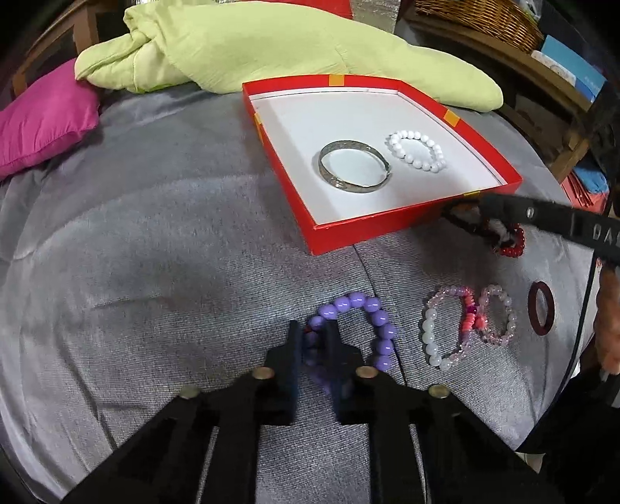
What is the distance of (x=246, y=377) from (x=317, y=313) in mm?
65

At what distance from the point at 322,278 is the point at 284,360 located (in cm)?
6.5

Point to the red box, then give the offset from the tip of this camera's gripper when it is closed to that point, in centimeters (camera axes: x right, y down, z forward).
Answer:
[349,232], offset (2.4, -5.5, 1.2)

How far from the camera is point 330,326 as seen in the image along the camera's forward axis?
0.396 ft

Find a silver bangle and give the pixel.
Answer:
(353,171)

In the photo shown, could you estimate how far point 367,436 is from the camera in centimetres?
10.4

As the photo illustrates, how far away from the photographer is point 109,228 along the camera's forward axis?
0.154m

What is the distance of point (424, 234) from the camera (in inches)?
6.50

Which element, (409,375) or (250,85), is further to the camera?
(250,85)

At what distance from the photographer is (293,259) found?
0.150 metres

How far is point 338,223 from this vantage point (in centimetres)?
13.1

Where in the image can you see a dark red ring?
(541, 313)

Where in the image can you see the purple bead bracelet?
[378, 326]

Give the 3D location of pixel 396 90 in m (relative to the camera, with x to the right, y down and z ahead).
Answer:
(0.149, -0.301, 0.304)

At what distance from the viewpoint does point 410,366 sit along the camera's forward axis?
4.80 inches

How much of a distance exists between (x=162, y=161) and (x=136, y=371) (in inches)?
8.08

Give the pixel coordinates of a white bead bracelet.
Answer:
(417, 150)

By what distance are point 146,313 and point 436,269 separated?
0.198m

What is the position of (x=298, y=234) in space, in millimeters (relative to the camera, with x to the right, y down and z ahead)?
(-8, -21, 160)

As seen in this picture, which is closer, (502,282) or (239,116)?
(502,282)

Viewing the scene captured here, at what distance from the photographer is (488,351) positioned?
0.408 ft

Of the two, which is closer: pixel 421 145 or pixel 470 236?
pixel 470 236

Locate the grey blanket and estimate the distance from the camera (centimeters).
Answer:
(155, 252), 14.7 centimeters
